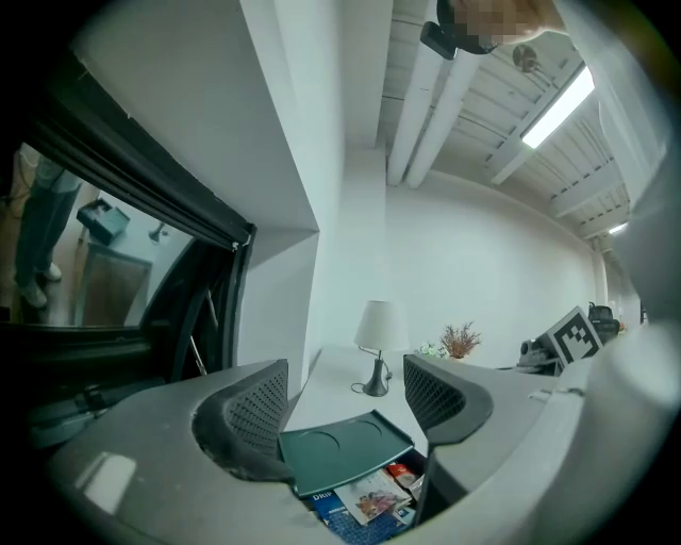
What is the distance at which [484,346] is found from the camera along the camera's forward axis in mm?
1130

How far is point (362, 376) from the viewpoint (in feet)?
2.185

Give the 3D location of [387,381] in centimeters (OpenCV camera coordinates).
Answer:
(19.4, 47.1, 61.0)

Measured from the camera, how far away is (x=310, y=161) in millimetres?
357

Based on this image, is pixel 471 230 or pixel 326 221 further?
pixel 471 230

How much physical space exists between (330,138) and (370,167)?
0.920 metres

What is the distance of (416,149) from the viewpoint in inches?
46.05

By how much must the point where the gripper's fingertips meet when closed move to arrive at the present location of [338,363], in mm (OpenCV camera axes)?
(-32, 426, 681)

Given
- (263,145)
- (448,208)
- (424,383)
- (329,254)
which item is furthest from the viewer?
(448,208)

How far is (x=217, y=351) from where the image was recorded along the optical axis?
46.9cm

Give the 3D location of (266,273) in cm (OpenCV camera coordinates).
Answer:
(-29.6, -0.4, 58.1)

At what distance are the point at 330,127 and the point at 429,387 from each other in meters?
0.792

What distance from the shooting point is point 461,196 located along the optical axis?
4.632ft

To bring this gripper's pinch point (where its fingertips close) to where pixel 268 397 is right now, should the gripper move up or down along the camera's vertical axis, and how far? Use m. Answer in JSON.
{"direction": "down", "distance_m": 0.021}

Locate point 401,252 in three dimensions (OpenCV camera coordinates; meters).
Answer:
(0.500, -0.183, 1.323)

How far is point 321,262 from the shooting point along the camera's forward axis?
0.726 metres

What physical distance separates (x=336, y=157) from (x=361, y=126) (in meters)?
0.693

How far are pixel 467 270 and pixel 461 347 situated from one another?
87.8 cm

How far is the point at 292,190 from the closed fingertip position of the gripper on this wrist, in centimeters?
38.9

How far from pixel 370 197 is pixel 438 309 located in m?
1.112

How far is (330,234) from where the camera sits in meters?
0.892

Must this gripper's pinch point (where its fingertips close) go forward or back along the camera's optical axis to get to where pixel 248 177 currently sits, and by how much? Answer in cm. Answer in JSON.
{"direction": "forward", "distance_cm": 20.3}

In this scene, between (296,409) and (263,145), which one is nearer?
(263,145)

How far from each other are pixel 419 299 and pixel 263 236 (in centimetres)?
120.8

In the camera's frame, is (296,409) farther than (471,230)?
No

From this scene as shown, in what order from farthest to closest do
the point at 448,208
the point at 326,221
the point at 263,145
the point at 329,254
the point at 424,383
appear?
the point at 448,208, the point at 329,254, the point at 326,221, the point at 263,145, the point at 424,383

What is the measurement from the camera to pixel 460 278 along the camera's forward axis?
1263mm
